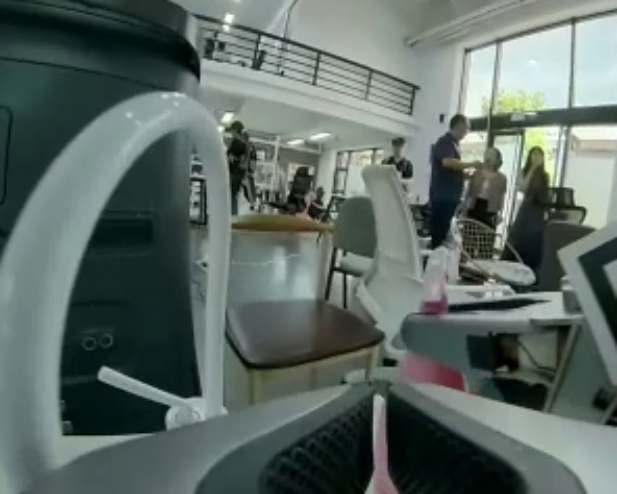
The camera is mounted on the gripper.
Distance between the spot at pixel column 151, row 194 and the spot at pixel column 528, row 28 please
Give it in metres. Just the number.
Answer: 6.69
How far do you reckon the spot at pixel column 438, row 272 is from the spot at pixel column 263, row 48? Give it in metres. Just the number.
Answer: 6.33
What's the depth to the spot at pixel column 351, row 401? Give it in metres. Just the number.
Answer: 0.09
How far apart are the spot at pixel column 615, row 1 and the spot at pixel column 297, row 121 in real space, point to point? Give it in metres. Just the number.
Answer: 5.94
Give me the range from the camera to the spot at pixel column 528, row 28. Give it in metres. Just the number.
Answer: 4.07
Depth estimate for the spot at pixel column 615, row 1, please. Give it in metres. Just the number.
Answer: 2.44
